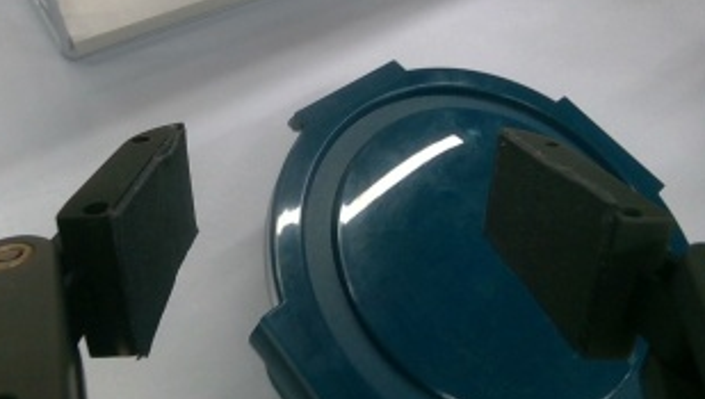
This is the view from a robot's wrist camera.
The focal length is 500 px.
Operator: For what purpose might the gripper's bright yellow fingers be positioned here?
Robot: The fingers are black, not yellow.
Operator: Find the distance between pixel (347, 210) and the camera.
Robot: roughly 160 millimeters
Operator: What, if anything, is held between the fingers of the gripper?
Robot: Nothing is held.
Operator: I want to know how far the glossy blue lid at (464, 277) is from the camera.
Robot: roughly 159 millimeters
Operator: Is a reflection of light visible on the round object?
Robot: Yes, a bright streak of light is reflected on its surface.
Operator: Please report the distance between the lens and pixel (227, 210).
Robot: roughly 222 millimeters
